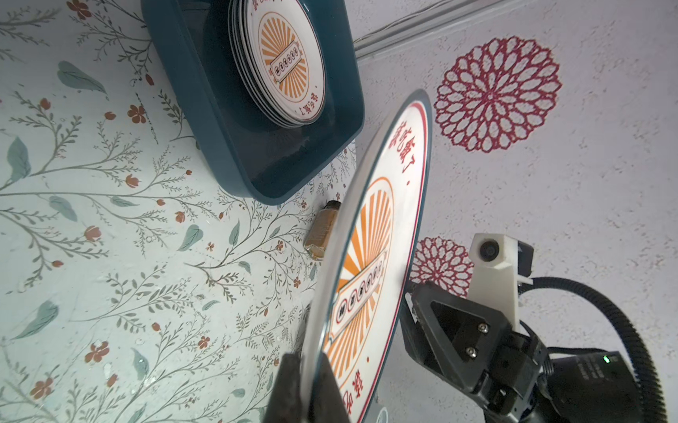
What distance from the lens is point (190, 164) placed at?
276 mm

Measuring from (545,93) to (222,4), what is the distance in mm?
583

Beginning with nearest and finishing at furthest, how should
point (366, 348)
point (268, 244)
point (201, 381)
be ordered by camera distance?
point (366, 348)
point (201, 381)
point (268, 244)

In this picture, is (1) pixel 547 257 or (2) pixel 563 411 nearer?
(2) pixel 563 411

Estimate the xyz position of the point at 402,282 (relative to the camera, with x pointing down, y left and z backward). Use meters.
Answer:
(0.058, -0.052, -0.234)

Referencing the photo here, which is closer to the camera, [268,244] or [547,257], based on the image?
[268,244]

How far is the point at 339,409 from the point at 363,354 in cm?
11.8

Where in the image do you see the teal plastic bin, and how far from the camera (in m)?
(202, 105), 0.233 m

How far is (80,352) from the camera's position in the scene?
18.6cm

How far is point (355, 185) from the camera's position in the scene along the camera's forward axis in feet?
0.264

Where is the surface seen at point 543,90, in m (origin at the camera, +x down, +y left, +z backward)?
(-0.212, -0.380, -0.559)

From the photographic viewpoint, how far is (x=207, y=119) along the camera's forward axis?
239 millimetres

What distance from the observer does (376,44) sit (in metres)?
0.675

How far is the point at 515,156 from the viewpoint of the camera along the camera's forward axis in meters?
0.586

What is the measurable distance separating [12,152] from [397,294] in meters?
0.305

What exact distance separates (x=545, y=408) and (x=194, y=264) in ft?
1.196

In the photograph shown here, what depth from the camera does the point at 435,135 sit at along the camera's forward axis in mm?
651

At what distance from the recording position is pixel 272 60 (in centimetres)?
34.7

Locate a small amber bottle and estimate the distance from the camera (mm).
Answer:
(321,231), 465 mm
